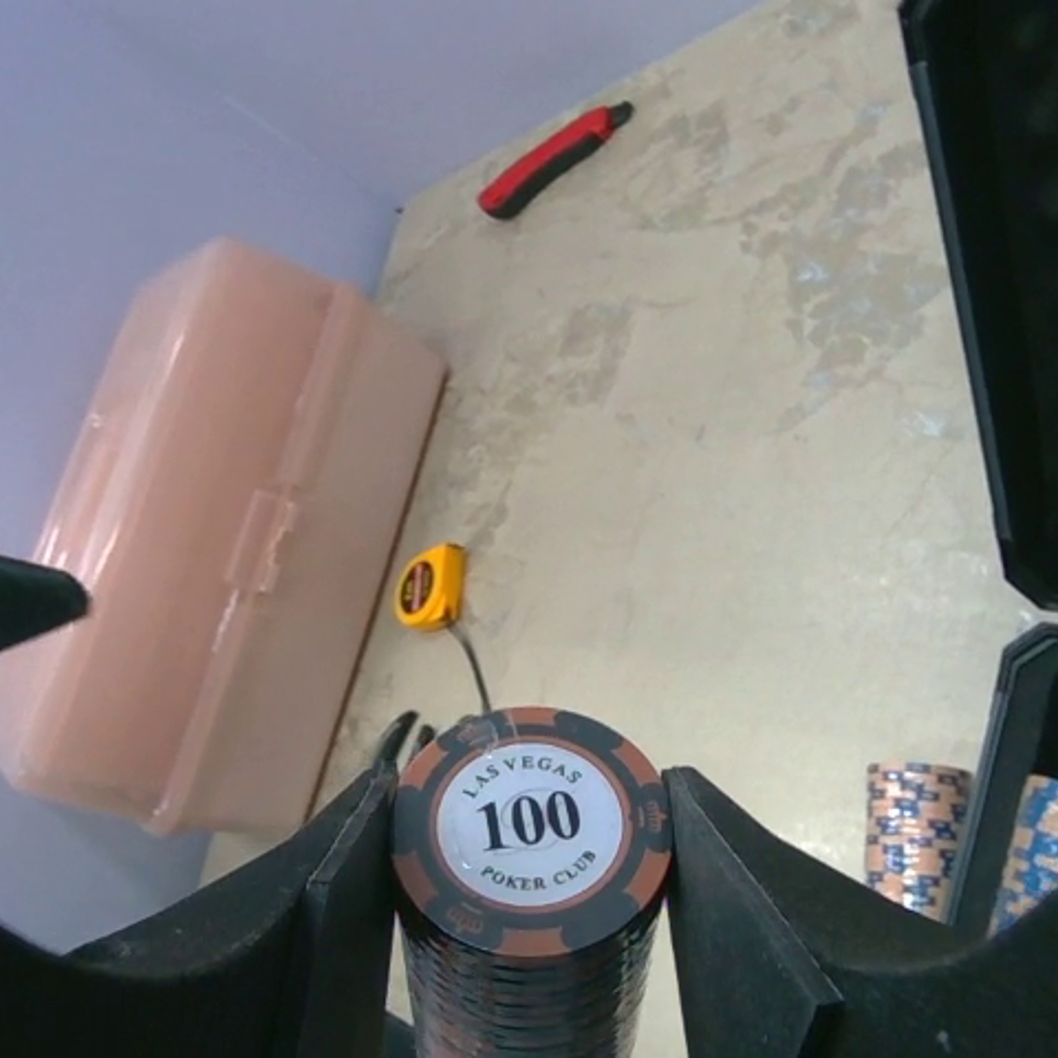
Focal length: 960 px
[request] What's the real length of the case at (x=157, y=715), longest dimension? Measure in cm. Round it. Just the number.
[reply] 40
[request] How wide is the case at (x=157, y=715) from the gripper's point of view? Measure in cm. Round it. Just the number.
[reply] 26
